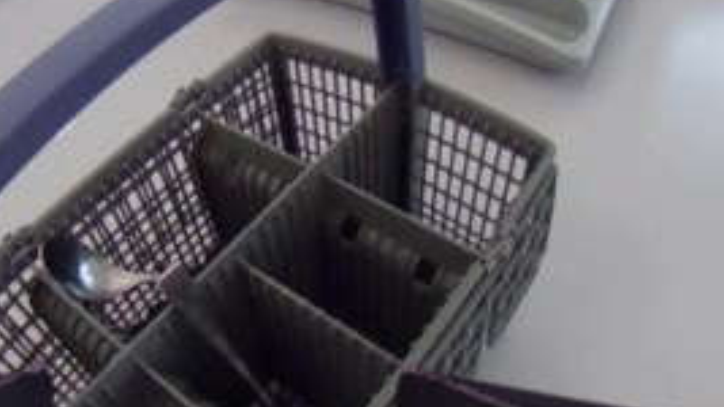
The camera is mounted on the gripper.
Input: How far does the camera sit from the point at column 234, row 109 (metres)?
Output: approximately 0.288 m
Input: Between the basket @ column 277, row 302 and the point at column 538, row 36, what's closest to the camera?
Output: the basket @ column 277, row 302
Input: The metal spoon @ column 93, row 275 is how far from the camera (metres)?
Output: approximately 0.218 m
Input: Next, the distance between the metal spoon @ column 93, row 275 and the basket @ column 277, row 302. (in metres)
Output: approximately 0.073 m
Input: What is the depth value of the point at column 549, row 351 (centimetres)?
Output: approximately 30.6 cm
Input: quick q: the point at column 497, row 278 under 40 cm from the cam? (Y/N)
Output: Y
